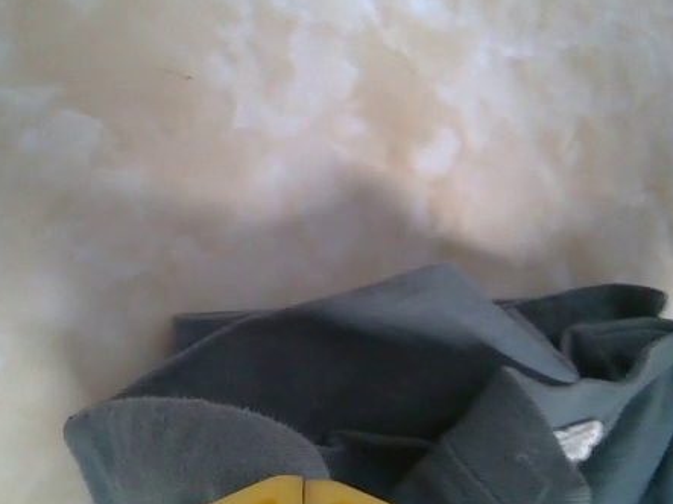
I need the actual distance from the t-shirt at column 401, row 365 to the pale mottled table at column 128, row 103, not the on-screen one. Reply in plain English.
Going straight from the t-shirt at column 401, row 365 to the pale mottled table at column 128, row 103 covers 107 mm.
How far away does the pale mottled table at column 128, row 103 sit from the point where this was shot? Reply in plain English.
Looking through the camera, the pale mottled table at column 128, row 103 is about 167 mm away.
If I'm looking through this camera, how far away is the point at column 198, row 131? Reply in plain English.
The camera is separated from the point at column 198, row 131 by 179 mm.
